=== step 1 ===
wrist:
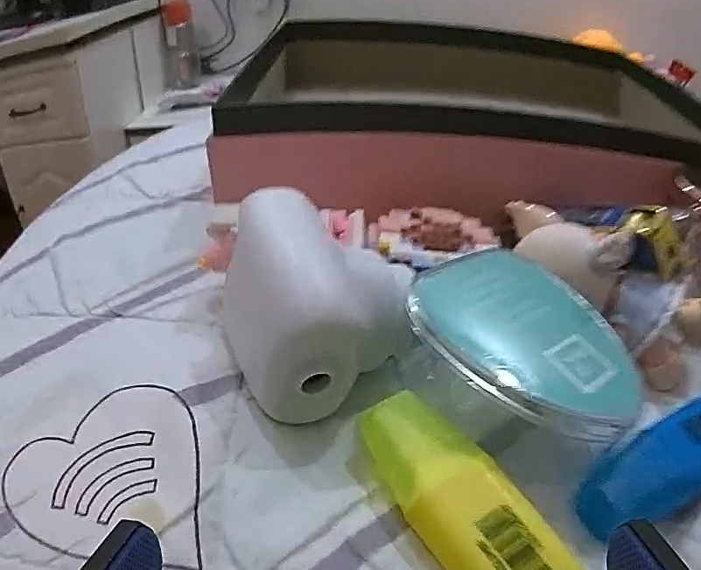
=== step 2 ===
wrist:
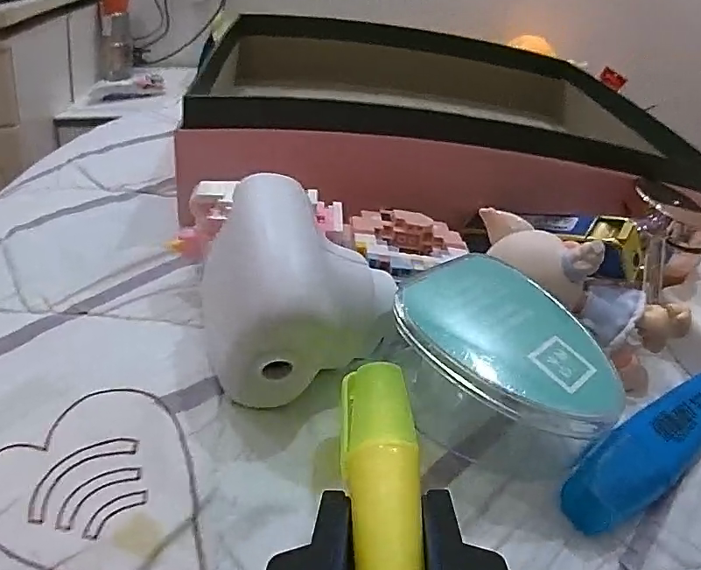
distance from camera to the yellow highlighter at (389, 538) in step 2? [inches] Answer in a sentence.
The estimated depth of the yellow highlighter at (389, 538) in step 2 from the camera is 3.7 in.
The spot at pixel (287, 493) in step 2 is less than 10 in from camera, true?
yes
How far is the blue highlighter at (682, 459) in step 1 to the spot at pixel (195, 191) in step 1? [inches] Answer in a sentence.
The spot at pixel (195, 191) in step 1 lies at a distance from the blue highlighter at (682, 459) in step 1 of about 9.5 in.
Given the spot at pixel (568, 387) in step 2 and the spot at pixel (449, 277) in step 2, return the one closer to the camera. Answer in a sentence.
Between the spot at pixel (449, 277) in step 2 and the spot at pixel (568, 387) in step 2, the nearer to the camera turns out to be the spot at pixel (568, 387) in step 2.
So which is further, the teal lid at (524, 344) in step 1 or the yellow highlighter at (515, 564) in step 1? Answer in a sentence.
Of the pair the teal lid at (524, 344) in step 1 and the yellow highlighter at (515, 564) in step 1, the one farther out is the teal lid.
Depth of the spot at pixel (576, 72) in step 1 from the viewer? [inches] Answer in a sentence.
The depth of the spot at pixel (576, 72) in step 1 is 15.6 in.
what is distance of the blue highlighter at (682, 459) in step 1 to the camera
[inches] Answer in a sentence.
Measured from the camera, the blue highlighter at (682, 459) in step 1 is 4.8 in away.
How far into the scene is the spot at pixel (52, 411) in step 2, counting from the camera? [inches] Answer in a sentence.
The distance between the lens and the spot at pixel (52, 411) in step 2 is 5.3 in.
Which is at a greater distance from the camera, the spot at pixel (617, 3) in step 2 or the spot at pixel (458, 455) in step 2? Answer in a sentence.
Of the spot at pixel (617, 3) in step 2 and the spot at pixel (458, 455) in step 2, the one farther from the camera is the spot at pixel (617, 3) in step 2.
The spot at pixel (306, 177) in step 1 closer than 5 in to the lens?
no
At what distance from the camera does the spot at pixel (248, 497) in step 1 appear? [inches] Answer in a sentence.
The spot at pixel (248, 497) in step 1 lies at roughly 5.0 in from the camera.
